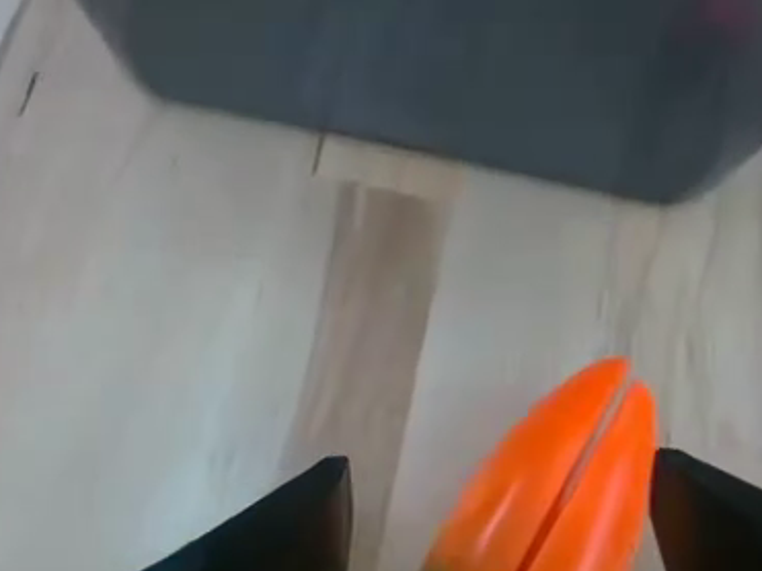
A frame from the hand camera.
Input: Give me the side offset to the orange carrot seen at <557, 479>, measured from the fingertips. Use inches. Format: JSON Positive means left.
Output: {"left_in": -0.5}
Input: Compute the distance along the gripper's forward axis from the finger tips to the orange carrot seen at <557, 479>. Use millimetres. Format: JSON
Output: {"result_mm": 20}
